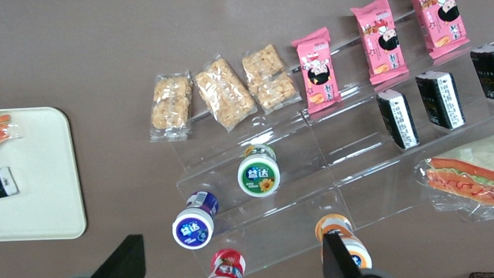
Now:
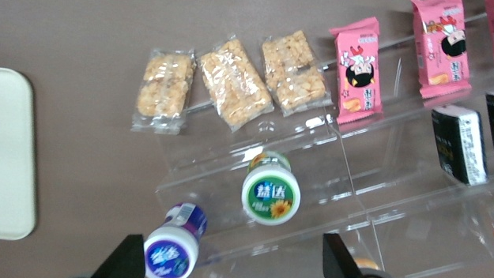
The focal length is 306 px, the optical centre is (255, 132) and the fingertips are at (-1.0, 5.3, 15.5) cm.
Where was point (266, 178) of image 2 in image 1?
[252, 164]
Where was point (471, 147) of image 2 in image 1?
[402, 120]
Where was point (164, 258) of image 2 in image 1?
[190, 230]
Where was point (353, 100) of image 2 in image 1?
[317, 95]
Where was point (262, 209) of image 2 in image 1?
[254, 186]
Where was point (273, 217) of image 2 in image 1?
[262, 191]
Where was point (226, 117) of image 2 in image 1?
[221, 121]
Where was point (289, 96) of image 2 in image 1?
[267, 99]
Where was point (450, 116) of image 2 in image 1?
[385, 99]
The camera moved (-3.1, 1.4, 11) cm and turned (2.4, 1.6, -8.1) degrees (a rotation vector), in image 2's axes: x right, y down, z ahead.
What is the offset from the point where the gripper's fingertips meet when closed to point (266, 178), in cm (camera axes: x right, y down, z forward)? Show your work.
In image 1: (252, 164)
Lens distortion: small
With the camera's turn undone = (252, 164) rotated by (-2.4, -1.6, 8.1) degrees = (238, 176)
Disparity in x = 238 − 266 = -28 px
Pixels from centre = 238 − 255 = -17 px
Depth = (focal length × move right − pixels from centre × move ahead) ÷ disparity = (306 × (-3.1) − (-17) × 11) ÷ (-28) = (-948.6 − (-187)) ÷ (-28) = -761.6 ÷ (-28) = 27.2 cm
Right of the camera = (x − centre x) × depth ÷ focal length = (266 − 255) × 27.2 ÷ 306 = 1.0 cm
Down from the camera = (y − centre y) × depth ÷ focal length = (178 − 132) × 27.2 ÷ 306 = 4.1 cm
From the fingertips = (right, down, depth) − fingertips = (1.0, 4.1, 27.2) − (-1.0, 5.3, 15.5) = (2.0, -1.2, 11.7) cm
Would closing now pinch that exact spot? no
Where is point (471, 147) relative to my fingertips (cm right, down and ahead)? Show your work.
In image 1: (402, 120)
Lens distortion: small
With the camera's turn undone = (402, 120) rotated by (-2.4, -1.6, 8.1) degrees = (391, 153)
Disparity in x = 391 − 471 = -80 px
Pixels from centre = 391 − 255 = 136 px
Depth = (focal length × move right − pixels from centre × move ahead) ÷ disparity = (306 × (-3.1) − 136 × 11) ÷ (-80) = (-948.6 − 1496) ÷ (-80) = -2444.6 ÷ (-80) = 30.6 cm
Right of the camera ≈ 21.9 cm
Down from the camera ≈ 1.5 cm
From the fingertips = (right, down, depth) − fingertips = (21.9, 1.5, 30.6) − (-1.0, 5.3, 15.5) = (22.9, -3.8, 15.1) cm
Would closing now pinch that exact spot? no
